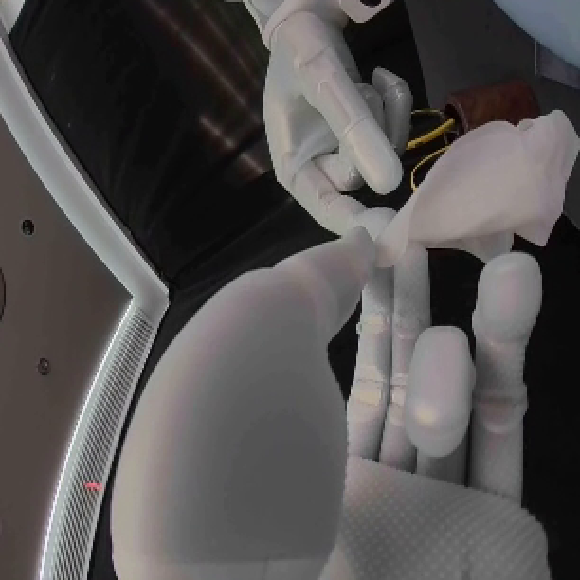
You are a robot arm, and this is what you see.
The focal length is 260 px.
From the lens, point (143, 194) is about 47.0in away.
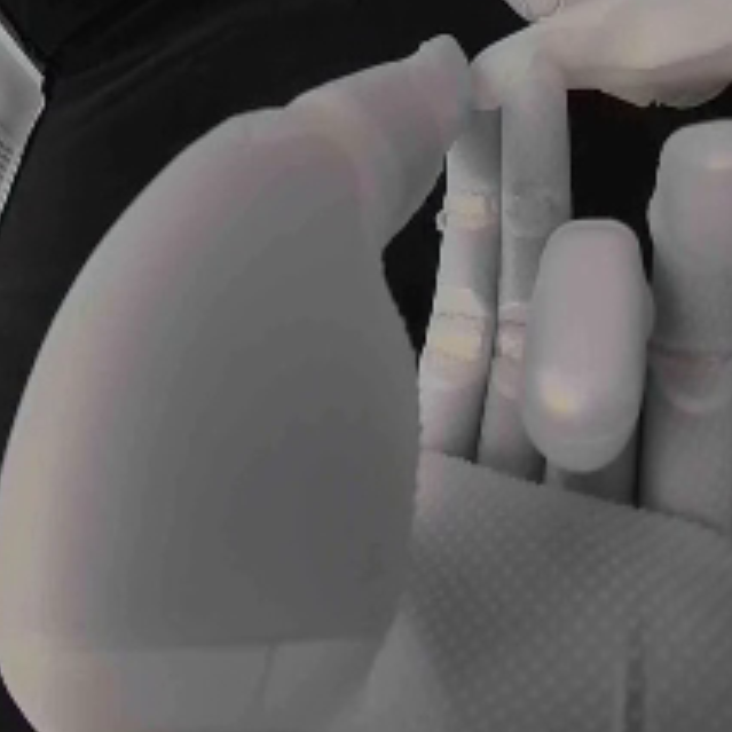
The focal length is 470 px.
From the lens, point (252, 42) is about 32.4in away.
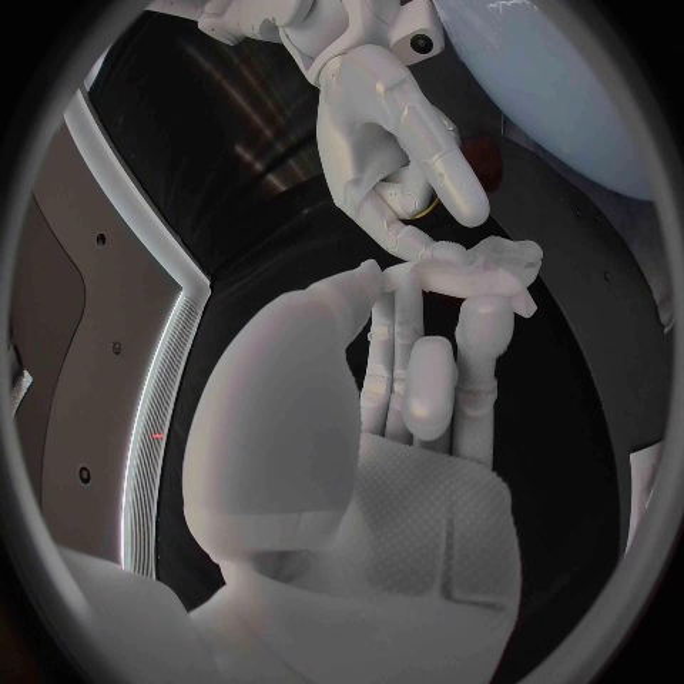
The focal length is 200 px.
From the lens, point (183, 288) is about 41.9in away.
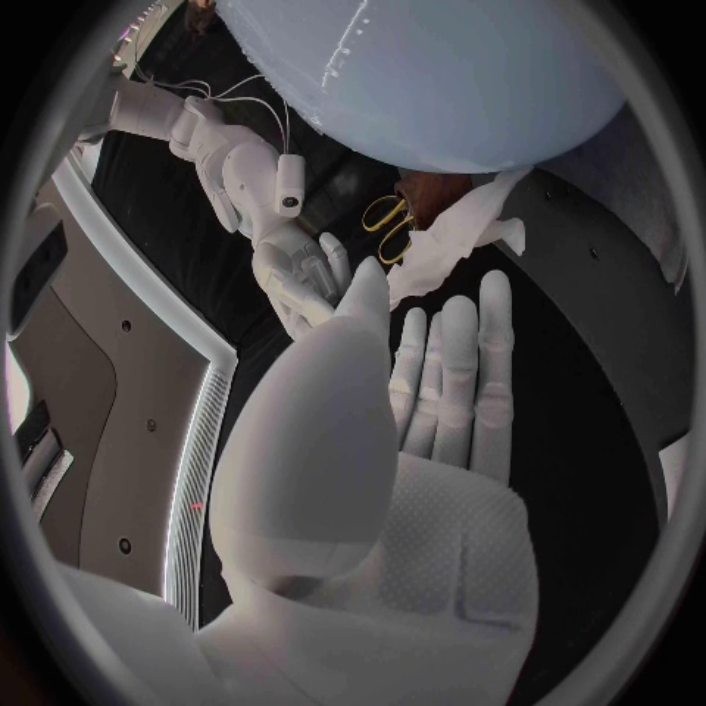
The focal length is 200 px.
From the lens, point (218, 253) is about 38.2in away.
